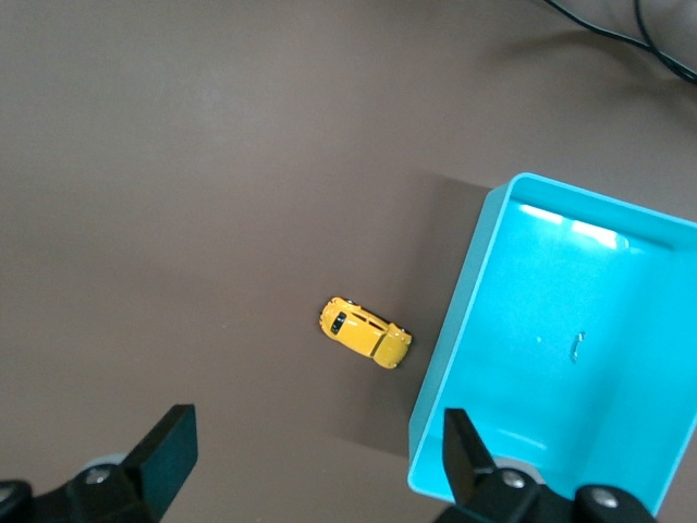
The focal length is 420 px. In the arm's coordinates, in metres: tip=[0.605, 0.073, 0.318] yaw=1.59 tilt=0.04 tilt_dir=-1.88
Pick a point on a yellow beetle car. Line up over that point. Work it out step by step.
Yellow beetle car: pixel (376, 338)
Spot straight below the gripper: (351, 286)
Gap right in the picture ≈ 0.028 m
Gap up in the picture ≈ -0.053 m
Picture right, in the arm's axes = (cos(yaw), sin(yaw)) = (cos(1.59), sin(1.59)) = (-0.019, 1.000)
Picture up, in the arm's axes = (-sin(yaw), cos(yaw)) = (-1.000, -0.019)
Move = gap right × picture right + gap up × picture up = 0.028 × (-0.019, 1.000) + (-0.053) × (-1.000, -0.019) = (0.052, 0.029) m
New position = tip + move = (0.605, 0.073) + (0.052, 0.029) = (0.657, 0.102) m
Length of the move = √(0.052² + 0.029²) = 0.060 m
Lined up before the move (within 0.02 m)? 0.060 ≥ 0.02, so no
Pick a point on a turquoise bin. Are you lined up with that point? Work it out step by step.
Turquoise bin: pixel (564, 353)
Spot straight below the gripper: (351, 286)
Gap right in the picture ≈ 0.247 m
Gap up in the picture ≈ -0.082 m
Picture right, in the arm's axes = (cos(yaw), sin(yaw)) = (cos(1.59), sin(1.59)) = (-0.019, 1.000)
Picture up, in the arm's axes = (-sin(yaw), cos(yaw)) = (-1.000, -0.019)
Move = gap right × picture right + gap up × picture up = 0.247 × (-0.019, 1.000) + (-0.082) × (-1.000, -0.019) = (0.077, 0.249) m
New position = tip + move = (0.605, 0.073) + (0.077, 0.249) = (0.682, 0.322) m
Length of the move = √(0.077² + 0.249²) = 0.261 m
Lined up (within 0.02 m)? 0.261 ≥ 0.02, so no
